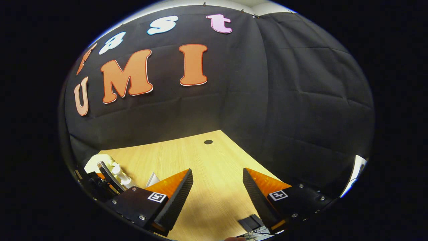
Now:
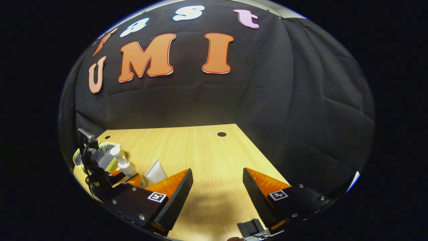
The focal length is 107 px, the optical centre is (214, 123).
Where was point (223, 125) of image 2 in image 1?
[208, 132]
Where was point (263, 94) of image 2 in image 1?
[242, 98]
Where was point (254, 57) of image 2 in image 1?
[229, 63]
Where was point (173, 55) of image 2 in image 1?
[151, 71]
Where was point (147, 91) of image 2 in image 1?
[132, 109]
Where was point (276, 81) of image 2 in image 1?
[252, 84]
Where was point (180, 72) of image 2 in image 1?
[160, 88]
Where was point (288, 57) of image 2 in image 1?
[262, 58]
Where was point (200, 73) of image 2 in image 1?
[179, 87]
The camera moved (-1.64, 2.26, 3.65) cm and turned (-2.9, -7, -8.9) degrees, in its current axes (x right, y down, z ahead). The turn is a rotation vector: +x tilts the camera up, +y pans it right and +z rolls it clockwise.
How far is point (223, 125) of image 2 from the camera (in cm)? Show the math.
Same point in image 1: (208, 132)
Lens distortion: small
Corrected for the turn = (208, 132) rotated by (2.9, 7, 8.9) degrees = (220, 127)
Disparity in x = 220 - 223 = -3 px, too small to triangulate
Depth by eye: about 72.7 cm
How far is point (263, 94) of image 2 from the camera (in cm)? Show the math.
Same point in image 1: (242, 98)
Lens distortion: too large to triangulate
Depth by eye: about 61.2 cm
